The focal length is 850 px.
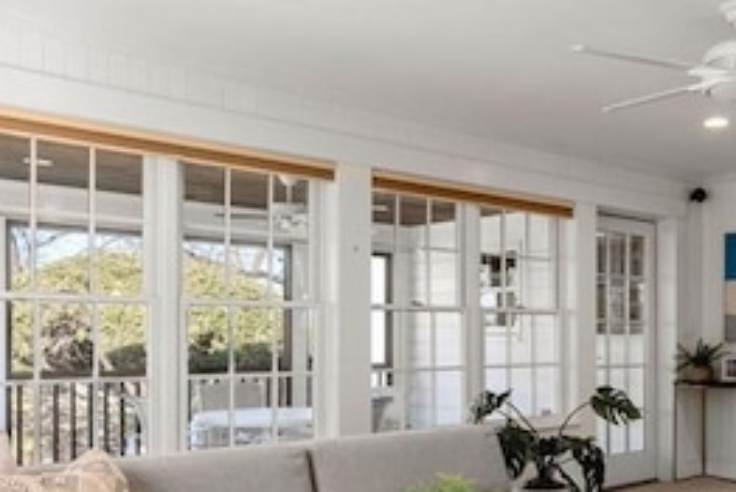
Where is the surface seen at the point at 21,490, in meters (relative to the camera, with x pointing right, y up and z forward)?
(-1.02, -0.76, 2.87)

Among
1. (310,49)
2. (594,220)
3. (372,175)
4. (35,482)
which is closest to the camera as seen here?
(35,482)

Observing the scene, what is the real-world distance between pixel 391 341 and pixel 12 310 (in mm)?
1977

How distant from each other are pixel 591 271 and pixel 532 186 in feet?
2.63

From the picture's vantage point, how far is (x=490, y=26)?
367 cm

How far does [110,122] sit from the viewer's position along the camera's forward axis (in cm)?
433

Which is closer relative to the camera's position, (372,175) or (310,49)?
(310,49)

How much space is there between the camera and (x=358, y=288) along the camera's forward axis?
4.95 m

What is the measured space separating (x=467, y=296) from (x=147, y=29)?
249cm

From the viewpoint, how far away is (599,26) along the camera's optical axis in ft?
11.6

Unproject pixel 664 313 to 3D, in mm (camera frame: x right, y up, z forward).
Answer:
(2422, -541, 6644)

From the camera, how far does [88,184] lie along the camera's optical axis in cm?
438

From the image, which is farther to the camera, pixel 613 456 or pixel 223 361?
pixel 613 456

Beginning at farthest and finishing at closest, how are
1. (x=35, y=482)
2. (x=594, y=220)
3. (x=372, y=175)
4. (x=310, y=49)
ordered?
(x=594, y=220) > (x=372, y=175) > (x=310, y=49) > (x=35, y=482)

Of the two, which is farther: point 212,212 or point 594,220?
point 594,220

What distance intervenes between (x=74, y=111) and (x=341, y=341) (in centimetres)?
168

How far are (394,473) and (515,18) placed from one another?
6.61 ft

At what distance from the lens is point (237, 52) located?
169 inches

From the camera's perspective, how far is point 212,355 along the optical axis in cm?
459

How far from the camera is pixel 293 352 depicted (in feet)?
15.9

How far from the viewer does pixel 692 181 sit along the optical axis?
6.69 m

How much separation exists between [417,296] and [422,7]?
2245 mm

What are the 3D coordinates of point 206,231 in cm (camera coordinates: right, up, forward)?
(-76, 5, 466)
